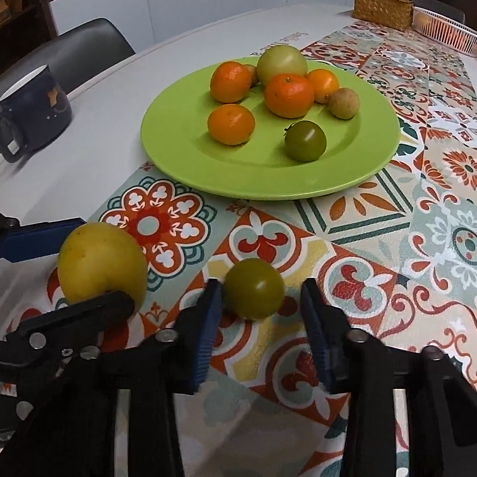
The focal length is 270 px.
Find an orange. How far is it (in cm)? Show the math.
Location: (230, 123)
Opposite edges: (207, 124), (255, 124)
Size in pixels = 255 - 207 = 48 px
Actual size ≈ 3.5 cm
Distance = focal length × actual size / size in pixels = 270 × 3.5 / 48 = 19.7 cm
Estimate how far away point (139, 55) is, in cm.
39.6
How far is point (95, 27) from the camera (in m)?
0.354
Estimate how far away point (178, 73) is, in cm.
31.1
